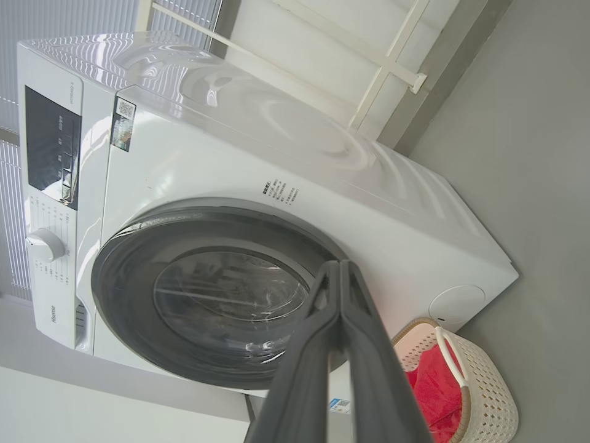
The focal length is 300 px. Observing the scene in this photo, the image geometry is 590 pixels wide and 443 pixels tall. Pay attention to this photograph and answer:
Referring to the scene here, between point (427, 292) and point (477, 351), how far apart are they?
0.14m

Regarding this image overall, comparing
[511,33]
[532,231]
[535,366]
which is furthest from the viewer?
[511,33]

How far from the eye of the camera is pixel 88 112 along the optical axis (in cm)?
42.6

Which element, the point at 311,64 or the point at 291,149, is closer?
the point at 291,149

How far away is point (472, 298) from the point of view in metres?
0.49

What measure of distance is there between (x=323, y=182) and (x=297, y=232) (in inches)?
3.40

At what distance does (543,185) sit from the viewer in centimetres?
55.8

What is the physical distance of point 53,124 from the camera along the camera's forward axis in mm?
445

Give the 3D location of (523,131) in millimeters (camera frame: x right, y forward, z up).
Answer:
(540, 671, 215)

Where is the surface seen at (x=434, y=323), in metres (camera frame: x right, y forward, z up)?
(0.254, 0.515, -0.185)

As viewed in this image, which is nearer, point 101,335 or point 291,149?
point 291,149

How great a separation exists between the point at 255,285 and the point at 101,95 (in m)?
0.35

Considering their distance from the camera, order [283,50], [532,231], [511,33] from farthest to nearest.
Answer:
1. [283,50]
2. [511,33]
3. [532,231]

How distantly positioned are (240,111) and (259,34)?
76.2 centimetres

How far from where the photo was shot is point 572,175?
1.642ft

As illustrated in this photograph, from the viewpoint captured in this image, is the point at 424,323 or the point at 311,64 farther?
the point at 311,64

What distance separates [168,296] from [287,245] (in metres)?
0.27

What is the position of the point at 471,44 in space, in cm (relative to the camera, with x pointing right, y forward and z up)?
(59.0, 98.8, 59.4)

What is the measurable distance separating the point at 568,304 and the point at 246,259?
525 mm

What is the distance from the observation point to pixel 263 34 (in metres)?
1.14

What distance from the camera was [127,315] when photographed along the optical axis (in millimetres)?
538

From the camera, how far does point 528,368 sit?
0.44 m

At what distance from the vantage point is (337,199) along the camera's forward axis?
1.447 feet
